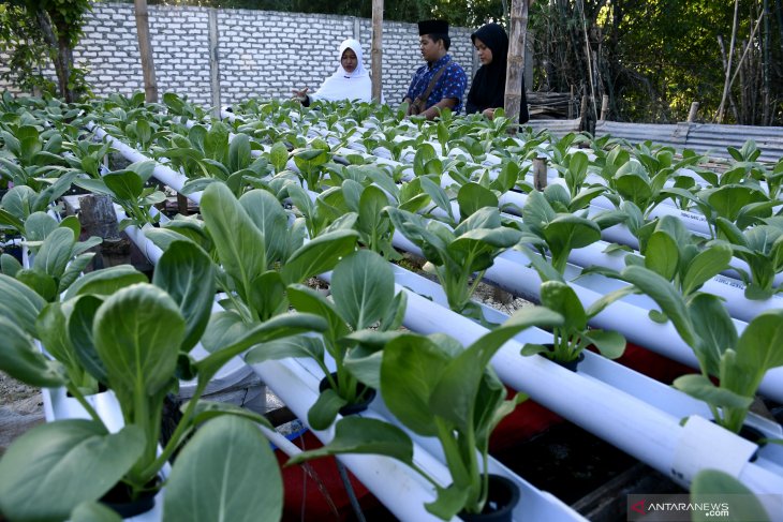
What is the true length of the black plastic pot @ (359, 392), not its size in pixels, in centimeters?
Roughly 6.3 centimetres.

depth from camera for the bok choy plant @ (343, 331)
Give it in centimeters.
Roughly 111.5 centimetres.

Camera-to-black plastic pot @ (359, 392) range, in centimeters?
Roughly 113.8 centimetres.

